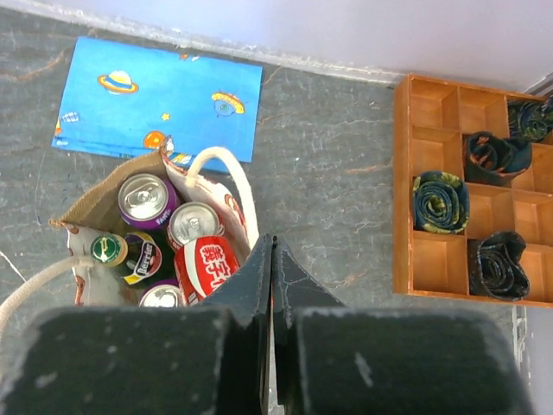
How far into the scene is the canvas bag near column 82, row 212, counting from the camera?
340 millimetres
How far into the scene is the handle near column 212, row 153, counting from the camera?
302 millimetres
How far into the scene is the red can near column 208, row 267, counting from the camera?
321 millimetres
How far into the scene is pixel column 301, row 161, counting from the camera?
531 millimetres
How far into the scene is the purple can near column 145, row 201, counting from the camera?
372 millimetres
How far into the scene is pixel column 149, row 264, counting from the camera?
348 millimetres
